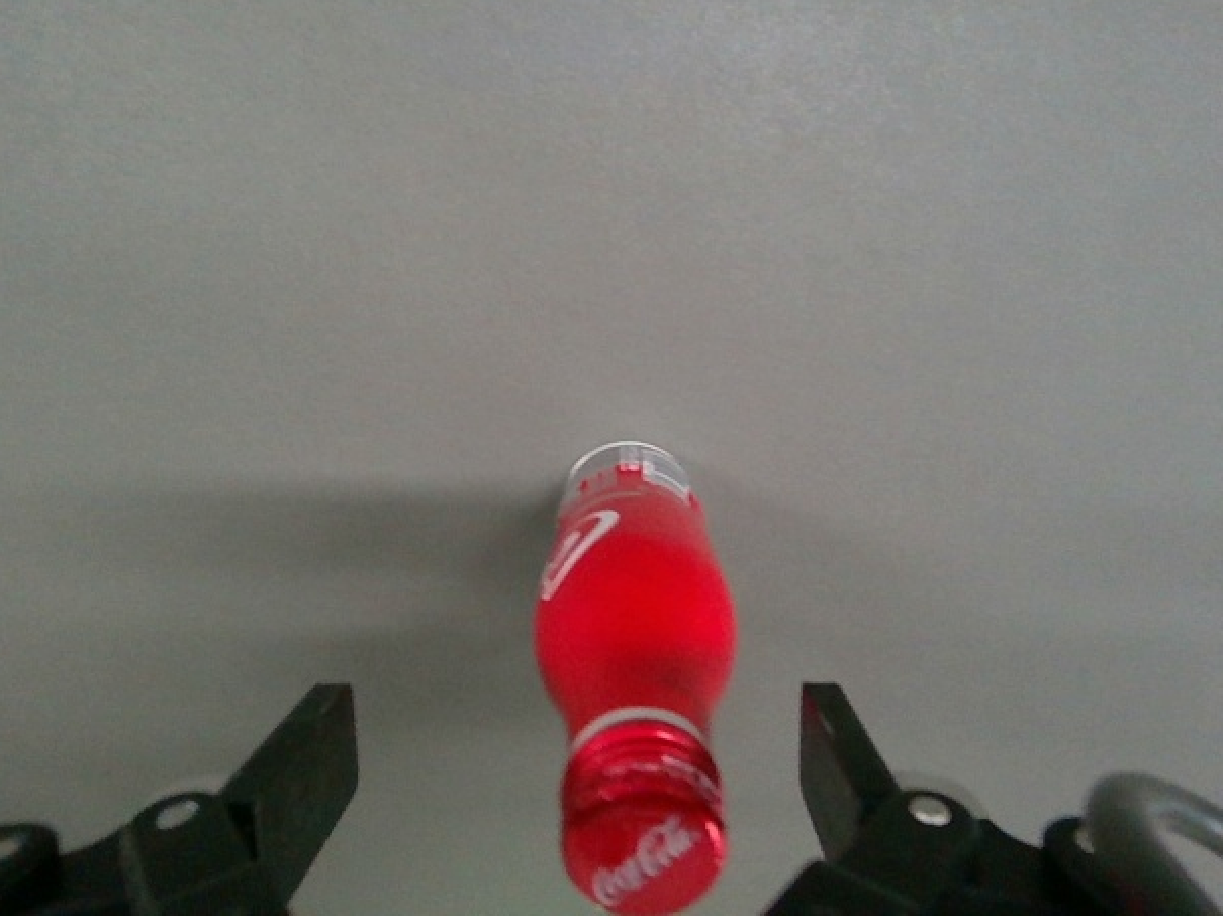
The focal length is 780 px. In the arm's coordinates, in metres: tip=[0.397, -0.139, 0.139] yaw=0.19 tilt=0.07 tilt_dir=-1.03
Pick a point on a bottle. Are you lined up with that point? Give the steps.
Bottle: pixel (633, 611)
Where the gripper would land: (568, 699)
Gap right in the image ≈ 0.014 m
Gap up in the image ≈ 0.020 m
Image right, in the arm's axes = (cos(yaw), sin(yaw)) = (cos(0.19), sin(0.19)) = (0.982, 0.189)
Image up, in the arm's axes = (-sin(yaw), cos(yaw)) = (-0.189, 0.982)
Move = gap right × image right + gap up × image up = 0.014 × (0.982, 0.189) + 0.020 × (-0.189, 0.982) = (0.010, 0.022) m
Goal = tip + move = (0.397, -0.139) + (0.010, 0.022) = (0.407, -0.117) m
Length of the move = √(0.010² + 0.022²) = 0.024 m
Lined up (within 0.02 m)? 0.024 ≥ 0.02, so no
